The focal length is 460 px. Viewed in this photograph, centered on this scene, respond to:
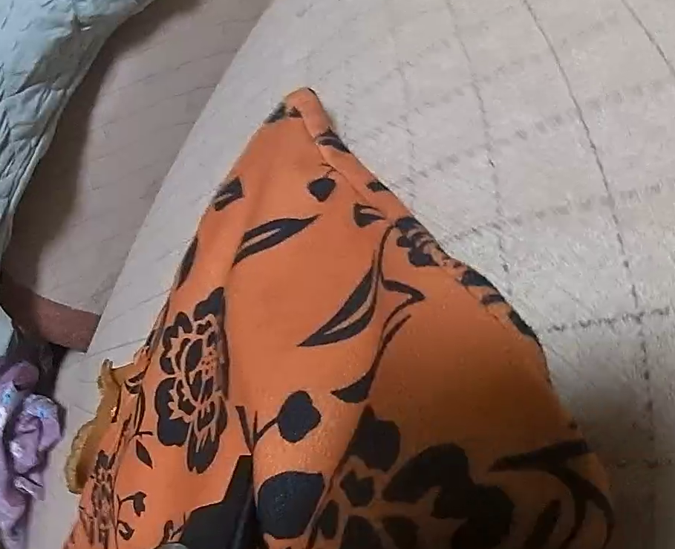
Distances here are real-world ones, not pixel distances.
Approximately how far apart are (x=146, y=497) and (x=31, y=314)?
0.514m

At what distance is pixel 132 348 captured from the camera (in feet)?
1.195

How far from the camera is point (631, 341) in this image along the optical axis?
0.091 meters

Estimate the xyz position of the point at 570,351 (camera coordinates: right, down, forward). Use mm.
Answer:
(58, 17, 102)

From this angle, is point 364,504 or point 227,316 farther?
point 227,316

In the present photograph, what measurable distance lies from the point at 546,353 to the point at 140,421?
180 millimetres

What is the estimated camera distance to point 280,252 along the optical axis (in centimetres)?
14.8

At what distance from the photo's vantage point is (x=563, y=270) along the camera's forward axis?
0.112m

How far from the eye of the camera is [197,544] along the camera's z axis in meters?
0.078

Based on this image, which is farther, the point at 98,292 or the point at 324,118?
the point at 98,292

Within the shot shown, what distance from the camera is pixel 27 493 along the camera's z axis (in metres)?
0.568

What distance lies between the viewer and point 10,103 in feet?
1.242

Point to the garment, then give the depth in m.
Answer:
[347,387], 0.099 m

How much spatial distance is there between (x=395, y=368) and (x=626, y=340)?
0.057 meters

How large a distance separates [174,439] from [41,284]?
48.6 cm

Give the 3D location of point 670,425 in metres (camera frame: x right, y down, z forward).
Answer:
(0.074, 0.029, 0.077)

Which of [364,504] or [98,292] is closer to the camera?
[364,504]

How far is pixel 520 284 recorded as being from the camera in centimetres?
12.1
